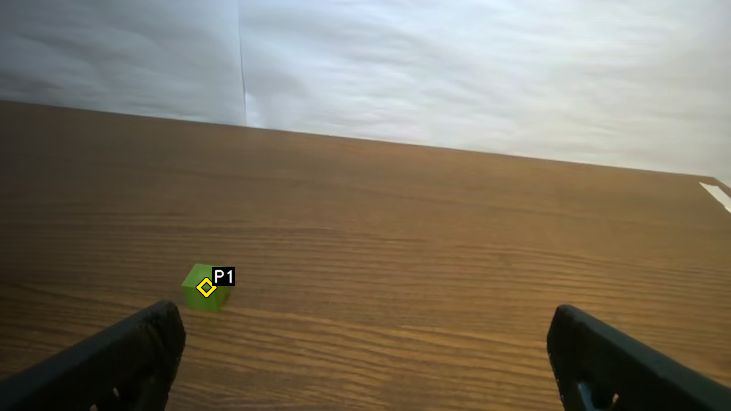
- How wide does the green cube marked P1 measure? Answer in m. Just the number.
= 0.034
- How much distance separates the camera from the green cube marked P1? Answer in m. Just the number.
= 0.292
